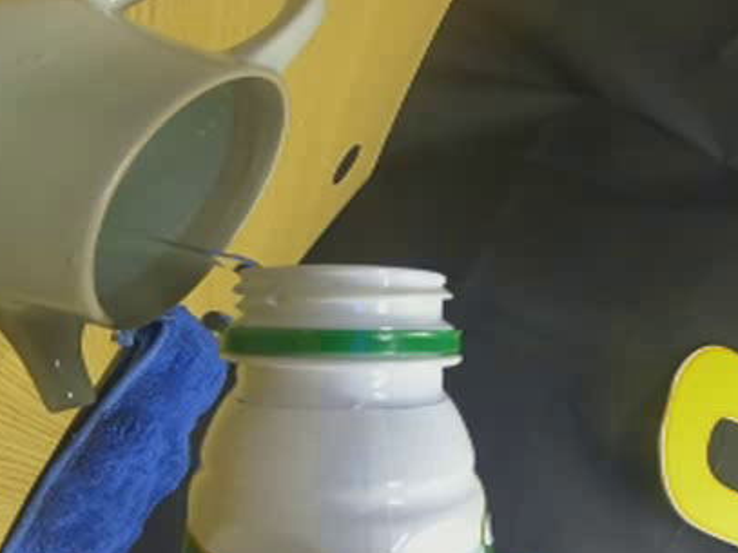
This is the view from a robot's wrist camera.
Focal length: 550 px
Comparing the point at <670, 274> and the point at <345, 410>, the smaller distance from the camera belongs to the point at <345, 410>.
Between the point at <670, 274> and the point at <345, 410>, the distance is 54.2 cm.
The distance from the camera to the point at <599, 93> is 56.8 cm.
